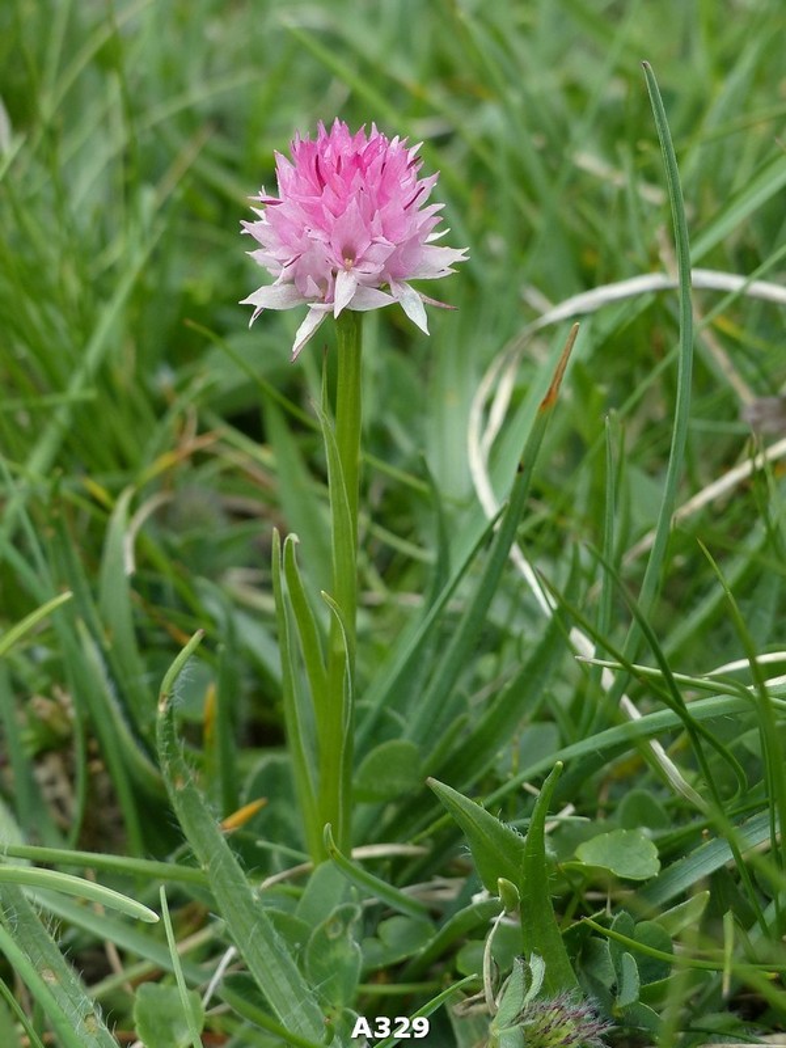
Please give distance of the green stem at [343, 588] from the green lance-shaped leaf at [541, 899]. Taking depth into account, the green stem at [343, 588] and the green lance-shaped leaf at [541, 899] are 0.036 meters apart.
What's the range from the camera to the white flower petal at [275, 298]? The distance between the lens and the white flower petal at [275, 298] is 0.154 meters.
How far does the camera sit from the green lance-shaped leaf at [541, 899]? From where the picture was taken, the green lance-shaped leaf at [541, 899] is about 0.162 meters away.
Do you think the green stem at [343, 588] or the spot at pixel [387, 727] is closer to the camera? Of the green stem at [343, 588] and the spot at pixel [387, 727], the camera is closer to the green stem at [343, 588].
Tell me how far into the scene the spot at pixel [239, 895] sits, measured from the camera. The estimated depth of the spot at pixel [239, 895] from the camera is 0.171 meters.
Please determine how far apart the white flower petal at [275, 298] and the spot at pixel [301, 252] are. The spot at pixel [301, 252] lies at a distance from the white flower petal at [275, 298] of about 0.005 meters.
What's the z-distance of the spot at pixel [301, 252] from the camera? Looking through the camera, the spot at pixel [301, 252] is about 0.153 meters away.
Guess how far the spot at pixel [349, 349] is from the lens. The distance between the lens and the spot at pixel [349, 349] is 0.158 meters.
